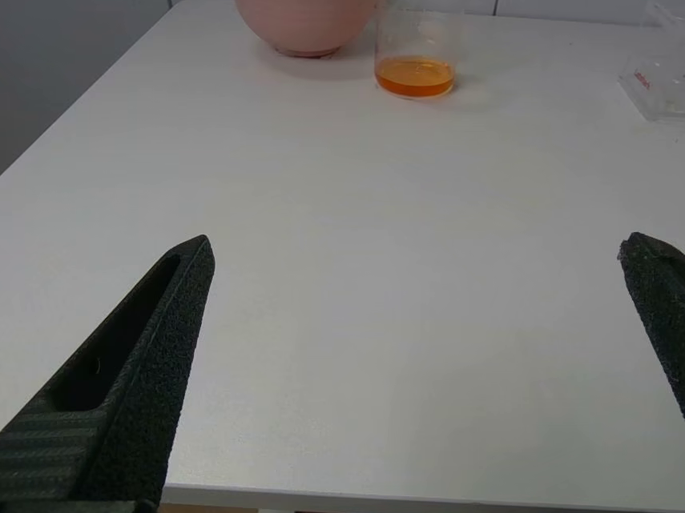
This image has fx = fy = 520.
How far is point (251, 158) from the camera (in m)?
0.380
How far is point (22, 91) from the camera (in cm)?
73.7
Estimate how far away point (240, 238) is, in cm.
31.7
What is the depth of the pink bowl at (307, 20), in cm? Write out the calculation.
True span: about 11.5 cm
Edge pixels: (244, 20), (368, 20)
Span in pixels = 368 - 244 = 124 px
Distance from the camera = focal length * true span / span in pixels = 520 * 11.5 / 124 = 48.2 cm
